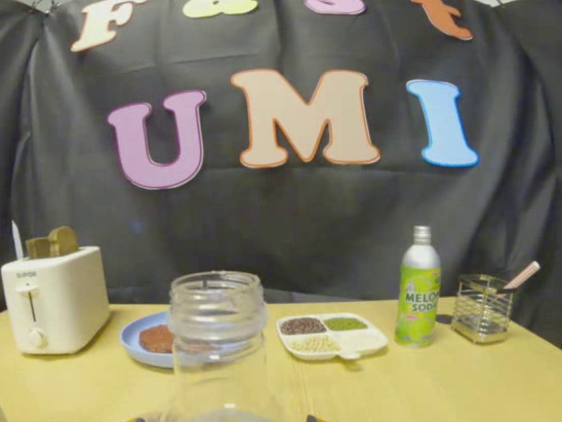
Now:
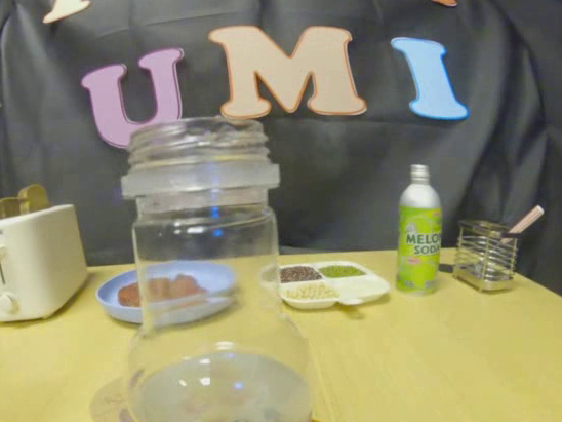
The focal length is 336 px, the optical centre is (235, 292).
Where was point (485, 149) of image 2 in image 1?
[494, 194]
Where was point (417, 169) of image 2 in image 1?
[420, 231]
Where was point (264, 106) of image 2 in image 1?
[281, 154]
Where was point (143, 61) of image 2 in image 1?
[167, 101]
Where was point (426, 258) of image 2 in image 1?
[422, 315]
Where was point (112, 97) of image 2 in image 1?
[137, 136]
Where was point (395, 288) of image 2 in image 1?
[393, 341]
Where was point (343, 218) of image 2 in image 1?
[352, 266]
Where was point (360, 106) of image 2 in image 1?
[373, 154]
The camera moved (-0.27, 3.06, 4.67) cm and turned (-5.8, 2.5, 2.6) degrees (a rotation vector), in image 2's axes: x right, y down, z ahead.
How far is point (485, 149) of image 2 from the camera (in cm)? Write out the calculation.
Same point in image 1: (494, 194)
Lens distortion: too large to triangulate
Estimated depth ≈ 58.0 cm
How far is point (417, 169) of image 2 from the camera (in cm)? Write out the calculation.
Same point in image 1: (420, 231)
Lens distortion: too large to triangulate
Estimated depth ≈ 36.7 cm
